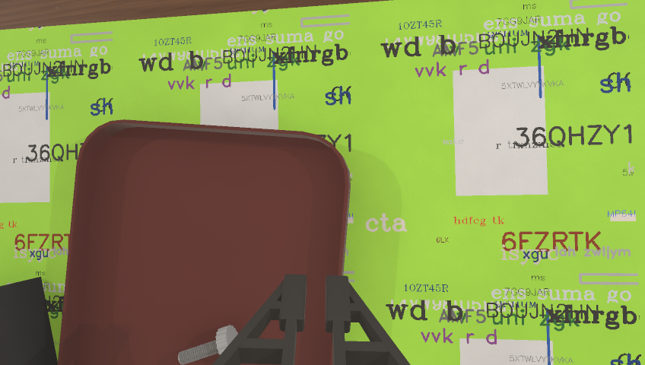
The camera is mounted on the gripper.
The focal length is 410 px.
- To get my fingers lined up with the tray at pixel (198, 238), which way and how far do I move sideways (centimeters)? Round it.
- Looks like 8 centimeters left.
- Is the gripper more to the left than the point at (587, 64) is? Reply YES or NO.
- YES
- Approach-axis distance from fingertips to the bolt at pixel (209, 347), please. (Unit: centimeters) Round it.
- 4 centimeters in the pointing direction.
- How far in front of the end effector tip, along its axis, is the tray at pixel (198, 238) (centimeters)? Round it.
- Close to 9 centimeters.
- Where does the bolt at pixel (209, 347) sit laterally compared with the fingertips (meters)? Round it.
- 0.07 meters left or so.
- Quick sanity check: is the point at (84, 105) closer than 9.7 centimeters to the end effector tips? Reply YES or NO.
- NO
